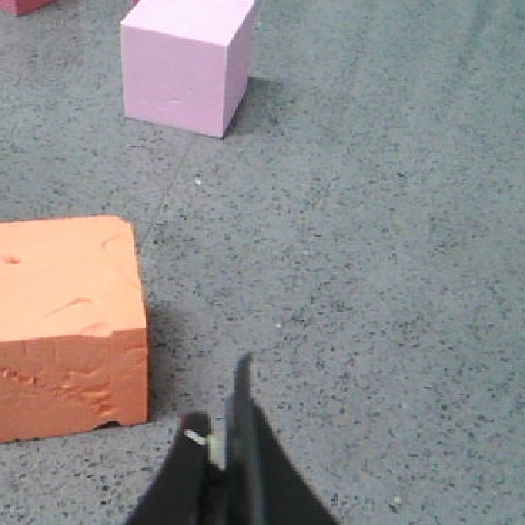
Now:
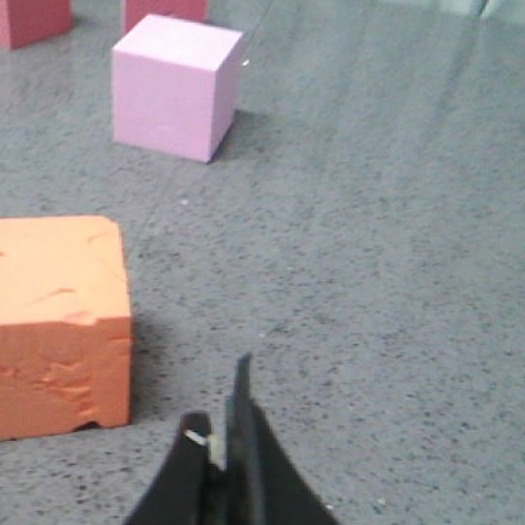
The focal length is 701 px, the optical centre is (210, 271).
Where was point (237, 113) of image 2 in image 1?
[251, 81]
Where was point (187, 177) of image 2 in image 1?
[201, 154]
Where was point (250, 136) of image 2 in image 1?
[264, 106]
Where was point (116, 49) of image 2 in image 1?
[124, 23]
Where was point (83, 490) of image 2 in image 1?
[105, 490]
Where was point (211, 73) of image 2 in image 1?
[222, 48]
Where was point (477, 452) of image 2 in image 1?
[493, 446]
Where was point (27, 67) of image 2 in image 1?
[35, 35]
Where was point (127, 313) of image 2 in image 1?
[142, 322]
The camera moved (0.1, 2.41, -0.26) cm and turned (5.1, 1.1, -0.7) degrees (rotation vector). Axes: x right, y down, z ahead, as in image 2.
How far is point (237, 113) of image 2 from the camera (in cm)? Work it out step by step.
In image 1: (251, 81)
Lens distortion: small
With the camera's turn undone = (251, 81) rotated by (-5.1, -1.1, 0.7) degrees = (239, 147)
Disparity in y = 147 − 113 = 34 px
Pixels from centre = 147 − 271 = -124 px
Depth = (focal length × move down − pixels from centre × move ahead) / disparity = (701 × 2.41 − (-124) × (-0.26)) / 34 = (1689.41 − 32.24) / 34 = 1657.17 / 34 = 48.7 cm
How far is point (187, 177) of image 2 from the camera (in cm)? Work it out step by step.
In image 1: (201, 154)
Lens distortion: small
With the camera's turn undone = (201, 154) rotated by (-5.1, -1.1, 0.7) degrees = (189, 217)
Disparity in y = 217 − 177 = 40 px
Pixels from centre = 217 − 271 = -54 px
Depth = (focal length × move down − pixels from centre × move ahead) / disparity = (701 × 2.41 − (-54) × (-0.26)) / 40 = (1689.41 − 14.04) / 40 = 1675.37 / 40 = 41.9 cm
